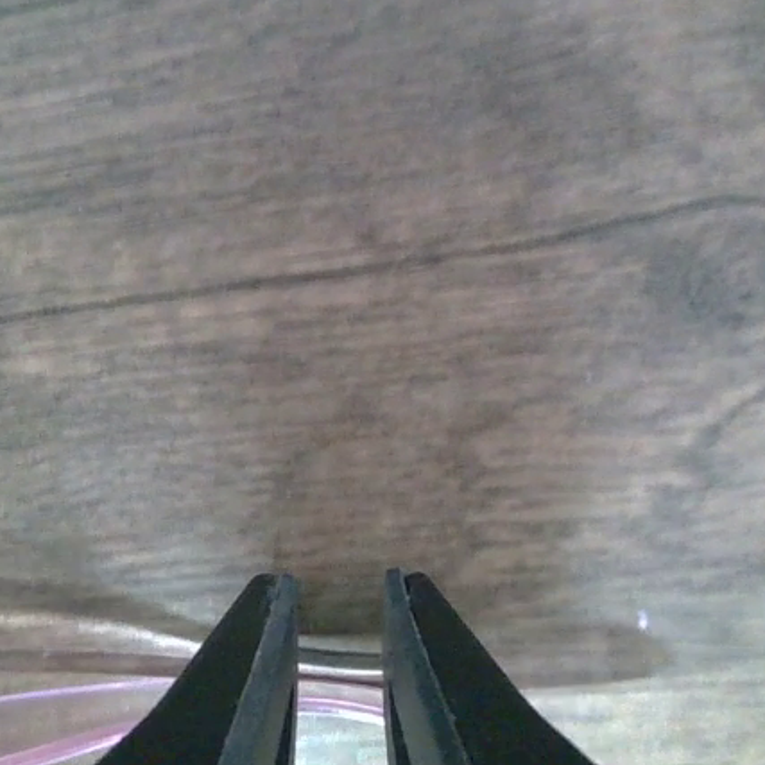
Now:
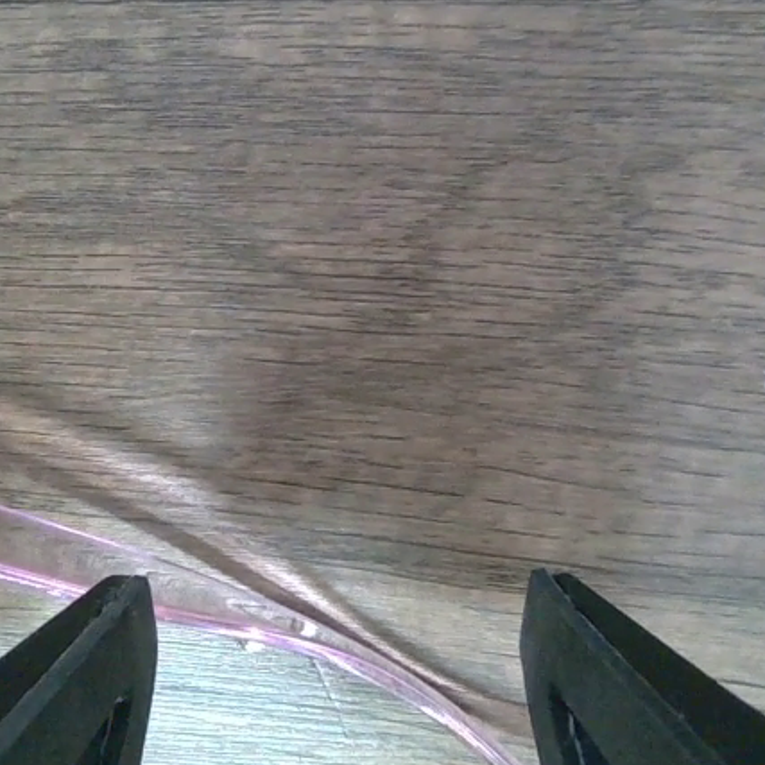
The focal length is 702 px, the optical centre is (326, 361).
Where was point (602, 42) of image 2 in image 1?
[402, 309]
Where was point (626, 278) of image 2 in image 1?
[474, 541]
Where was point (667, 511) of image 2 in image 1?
hidden
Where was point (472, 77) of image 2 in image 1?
[274, 364]
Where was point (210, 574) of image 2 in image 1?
out of view
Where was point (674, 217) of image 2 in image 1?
[512, 474]
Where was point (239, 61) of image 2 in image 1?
[32, 379]
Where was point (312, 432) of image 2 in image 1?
hidden
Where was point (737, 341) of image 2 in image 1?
[600, 585]
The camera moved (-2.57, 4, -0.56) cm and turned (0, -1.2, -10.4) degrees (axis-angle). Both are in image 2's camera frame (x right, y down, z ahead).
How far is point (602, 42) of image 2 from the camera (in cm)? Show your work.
Match in image 1: (402, 309)
Lens distortion: small
Without the rotation = (402, 309) rotated by (0, 1.2, 10.4) degrees = (425, 325)
Disparity in y = 325 - 42 = 283 px
Pixels from centre = 325 - 361 = -36 px
Depth = (focal length × move down - pixels from centre × move ahead) / disparity = (702 × 4 - (-36) × (-0.56)) / 283 = (2808 - 20.16) / 283 = 2787.84 / 283 = 9.9 cm
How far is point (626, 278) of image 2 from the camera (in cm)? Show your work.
Match in image 1: (474, 541)
Lens distortion: small
Without the rotation = (474, 541) rotated by (0, 1.2, 10.4) degrees = (454, 567)
Disparity in y = 567 - 278 = 289 px
Pixels from centre = 567 - 361 = 206 px
Depth = (focal length × move down - pixels from centre × move ahead) / disparity = (702 × 4 - 206 × (-0.56)) / 289 = (2808 - (-115.36)) / 289 = 2923.36 / 289 = 10.1 cm
